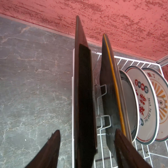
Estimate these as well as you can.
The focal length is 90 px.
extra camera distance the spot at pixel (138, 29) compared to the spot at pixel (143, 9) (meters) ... 0.070
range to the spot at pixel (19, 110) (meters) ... 0.259
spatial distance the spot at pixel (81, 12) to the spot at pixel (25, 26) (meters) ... 0.207
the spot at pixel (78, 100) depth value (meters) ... 0.094
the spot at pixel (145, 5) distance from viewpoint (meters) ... 0.302
